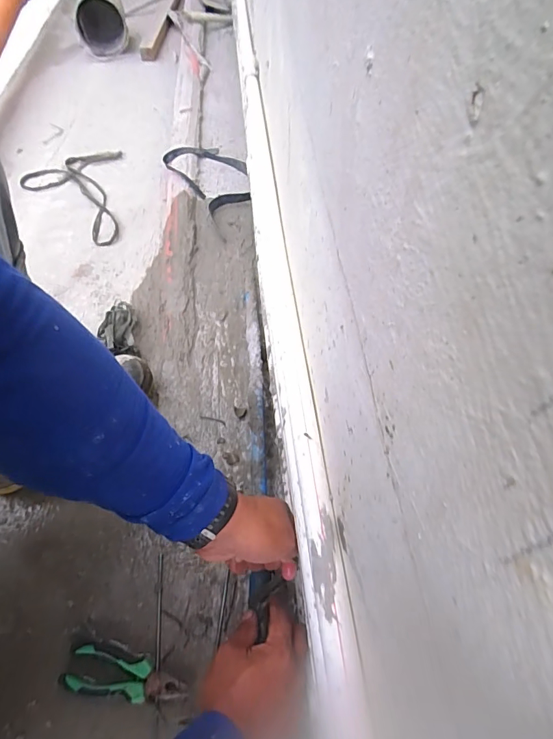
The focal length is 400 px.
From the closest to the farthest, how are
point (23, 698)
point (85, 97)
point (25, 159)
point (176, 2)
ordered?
point (23, 698)
point (25, 159)
point (85, 97)
point (176, 2)

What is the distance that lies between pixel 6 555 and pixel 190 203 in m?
0.794

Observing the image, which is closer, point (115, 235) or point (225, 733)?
point (225, 733)

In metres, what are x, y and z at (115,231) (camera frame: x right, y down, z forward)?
(-0.372, -0.318, 0.933)

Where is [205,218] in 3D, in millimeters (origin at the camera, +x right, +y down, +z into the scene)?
(-168, -354, 947)

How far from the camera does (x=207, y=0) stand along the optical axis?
5.282 feet

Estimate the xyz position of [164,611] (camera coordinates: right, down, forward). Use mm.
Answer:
(-144, 313, 508)

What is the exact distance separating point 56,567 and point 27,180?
947 millimetres

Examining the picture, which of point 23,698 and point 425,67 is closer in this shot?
point 425,67

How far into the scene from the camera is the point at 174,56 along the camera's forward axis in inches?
54.42

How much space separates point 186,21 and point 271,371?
1.485 meters

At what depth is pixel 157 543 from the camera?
559 mm

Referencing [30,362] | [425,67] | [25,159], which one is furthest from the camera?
[25,159]

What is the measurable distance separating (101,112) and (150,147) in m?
0.277

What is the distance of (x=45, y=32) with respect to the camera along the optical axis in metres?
1.480

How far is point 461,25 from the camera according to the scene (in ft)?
0.291

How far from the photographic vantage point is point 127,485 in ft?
0.985

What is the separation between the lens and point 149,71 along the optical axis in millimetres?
1372

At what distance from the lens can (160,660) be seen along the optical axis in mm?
479

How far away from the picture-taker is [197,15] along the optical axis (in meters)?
1.491

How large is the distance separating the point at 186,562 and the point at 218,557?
0.205 m

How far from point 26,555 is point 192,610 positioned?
247 millimetres

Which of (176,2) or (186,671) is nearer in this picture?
(186,671)
